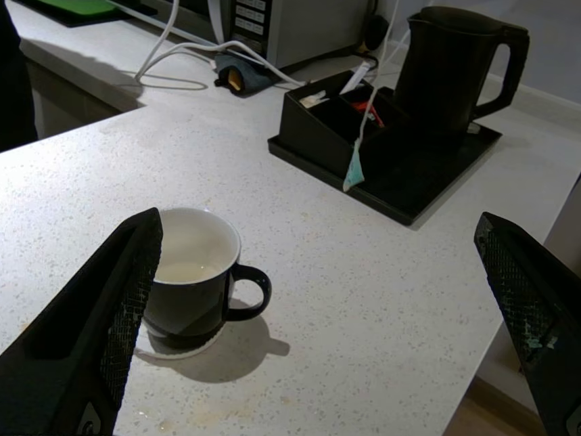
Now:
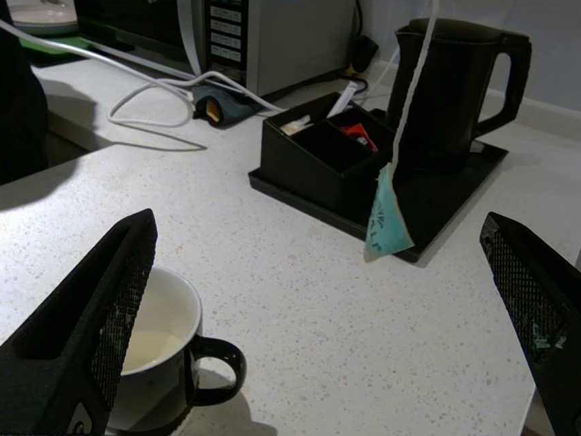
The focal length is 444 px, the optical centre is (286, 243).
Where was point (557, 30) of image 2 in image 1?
[559, 22]
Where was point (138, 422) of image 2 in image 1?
[184, 330]
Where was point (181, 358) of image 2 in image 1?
[225, 277]
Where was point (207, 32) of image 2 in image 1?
[233, 4]
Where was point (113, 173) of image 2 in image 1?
[146, 132]
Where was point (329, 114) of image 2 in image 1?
[343, 91]
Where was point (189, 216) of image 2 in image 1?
[215, 174]
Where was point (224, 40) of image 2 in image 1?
[249, 13]
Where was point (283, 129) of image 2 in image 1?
[302, 102]
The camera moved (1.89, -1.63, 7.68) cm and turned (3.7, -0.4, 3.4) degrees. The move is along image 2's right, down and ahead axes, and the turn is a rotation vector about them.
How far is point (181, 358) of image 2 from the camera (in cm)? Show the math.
Match in image 1: (225, 277)
Lens distortion: small
Without the rotation = (225, 277) rotated by (-3.7, 0.4, -3.4) degrees = (231, 309)
Shift in x = 231 - 181 = 50 px
Pixels from centre = 231 - 286 = -55 px
Depth = (focal length · move right - pixels from centre · move ahead) / shift = (444 · 1.89 - (-55) · 7.68) / 50 = (839.16 - (-422.4)) / 50 = 1261.56 / 50 = 25.2 cm
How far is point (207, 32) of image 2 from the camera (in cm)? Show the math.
Match in image 1: (233, 4)
Lens distortion: small
Without the rotation = (233, 4) rotated by (-3.7, 0.4, -3.4) degrees = (225, 43)
Shift in x = 225 - 207 = 18 px
Pixels from centre = 225 - 286 = -61 px
Depth = (focal length · move right - pixels from centre · move ahead) / shift = (444 · 1.89 - (-61) · 7.68) / 18 = (839.16 - (-468.48)) / 18 = 1307.64 / 18 = 72.6 cm
